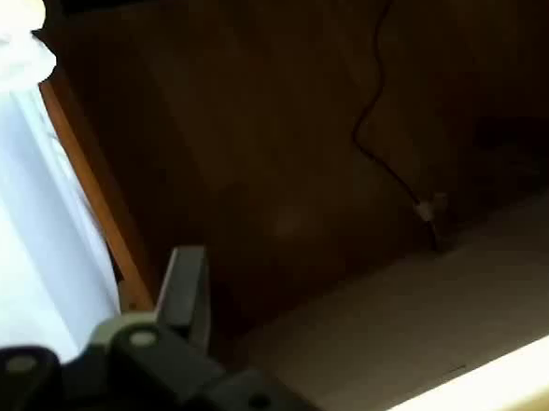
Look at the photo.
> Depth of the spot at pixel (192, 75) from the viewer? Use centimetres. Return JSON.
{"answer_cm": 107.0}
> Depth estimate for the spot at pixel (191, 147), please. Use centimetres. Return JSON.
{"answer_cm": 108.8}
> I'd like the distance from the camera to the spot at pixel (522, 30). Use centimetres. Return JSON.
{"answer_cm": 107.3}
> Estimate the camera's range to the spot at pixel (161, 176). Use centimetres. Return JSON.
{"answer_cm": 109.3}
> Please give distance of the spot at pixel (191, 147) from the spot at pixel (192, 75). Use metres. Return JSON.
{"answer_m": 0.115}
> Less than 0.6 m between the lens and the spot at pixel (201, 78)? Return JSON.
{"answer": false}
